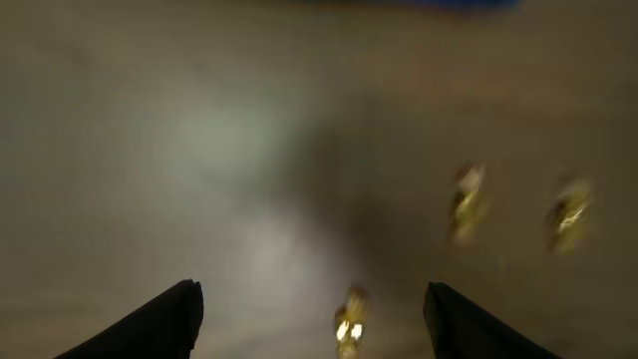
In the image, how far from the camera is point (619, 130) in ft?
0.854

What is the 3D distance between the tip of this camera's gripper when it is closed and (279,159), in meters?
0.158

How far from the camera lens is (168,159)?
0.794 ft

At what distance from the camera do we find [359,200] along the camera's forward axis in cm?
25.2

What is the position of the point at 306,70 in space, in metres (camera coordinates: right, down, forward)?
(-0.008, -0.084, 0.243)

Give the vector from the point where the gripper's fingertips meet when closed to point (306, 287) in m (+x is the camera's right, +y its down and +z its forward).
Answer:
(-0.009, 0.052, 0.156)

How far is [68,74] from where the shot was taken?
0.766 ft

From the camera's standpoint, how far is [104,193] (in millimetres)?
241

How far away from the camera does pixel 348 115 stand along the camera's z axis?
0.812 ft

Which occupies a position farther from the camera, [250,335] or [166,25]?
[250,335]

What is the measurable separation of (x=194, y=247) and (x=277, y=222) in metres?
0.066

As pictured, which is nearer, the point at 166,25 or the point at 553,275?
the point at 166,25

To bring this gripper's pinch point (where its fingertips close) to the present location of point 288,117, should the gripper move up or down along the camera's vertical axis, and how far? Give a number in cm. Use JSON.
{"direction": "up", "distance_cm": 8.0}

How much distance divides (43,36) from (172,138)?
11.4 centimetres

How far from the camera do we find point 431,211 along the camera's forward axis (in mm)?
256

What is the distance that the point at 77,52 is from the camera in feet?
0.764

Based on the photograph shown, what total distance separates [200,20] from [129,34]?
0.052m

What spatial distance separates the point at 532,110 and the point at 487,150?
4.8 centimetres

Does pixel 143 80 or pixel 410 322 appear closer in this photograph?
pixel 143 80

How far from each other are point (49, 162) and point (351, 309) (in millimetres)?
253

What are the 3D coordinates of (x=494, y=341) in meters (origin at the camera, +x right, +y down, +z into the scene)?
(0.034, 0.031, 0.063)

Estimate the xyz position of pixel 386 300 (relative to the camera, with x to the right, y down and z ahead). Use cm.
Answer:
(5.5, 9.4, 26.0)

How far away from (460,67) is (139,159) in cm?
25.2

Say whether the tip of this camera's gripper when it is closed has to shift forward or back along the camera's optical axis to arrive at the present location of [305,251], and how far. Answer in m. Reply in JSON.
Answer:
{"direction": "forward", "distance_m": 0.154}

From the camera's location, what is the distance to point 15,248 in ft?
0.788
